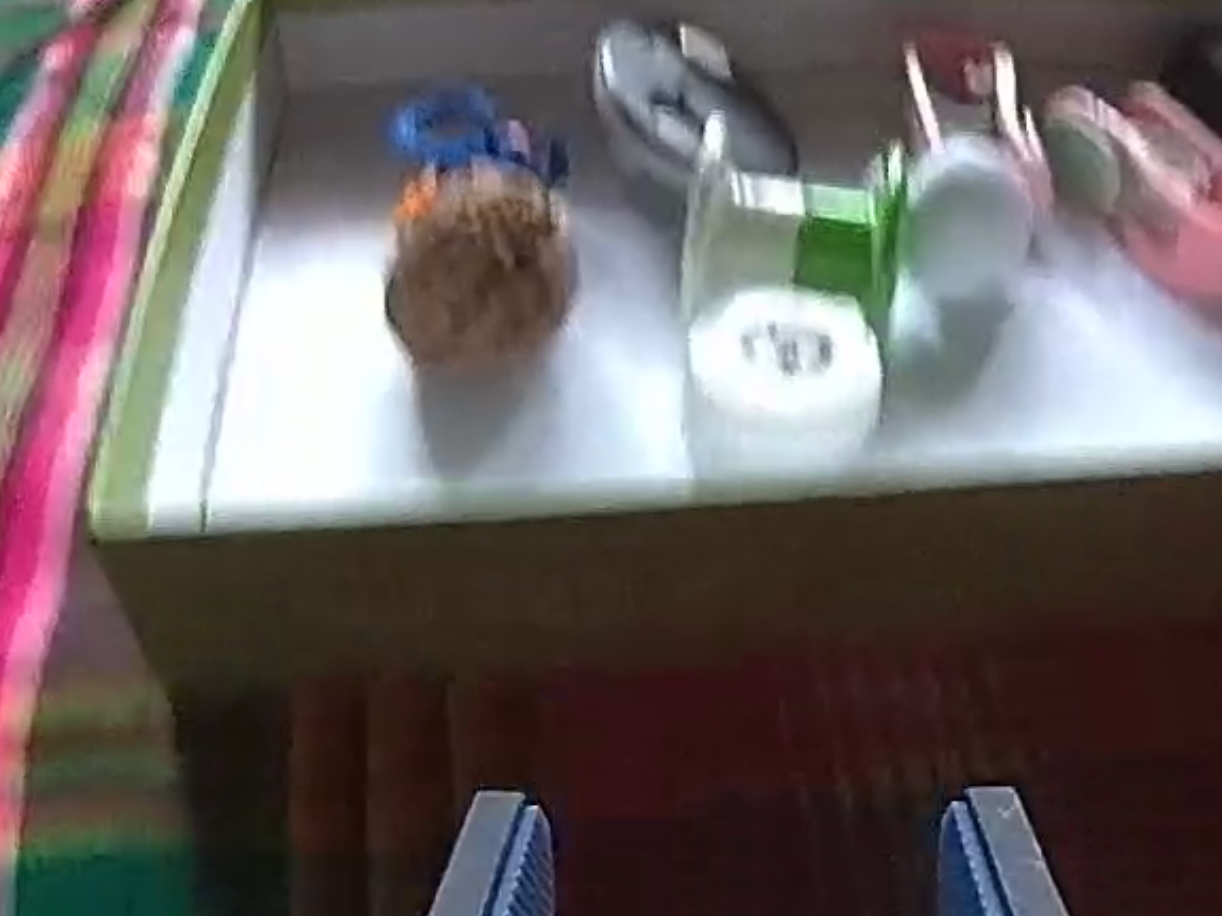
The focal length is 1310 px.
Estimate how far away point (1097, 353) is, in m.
0.213
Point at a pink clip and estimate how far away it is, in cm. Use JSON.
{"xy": [1148, 166], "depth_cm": 22.0}
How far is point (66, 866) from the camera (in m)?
0.143
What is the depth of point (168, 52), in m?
0.267
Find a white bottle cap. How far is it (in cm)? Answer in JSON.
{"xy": [783, 368], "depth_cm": 17.8}
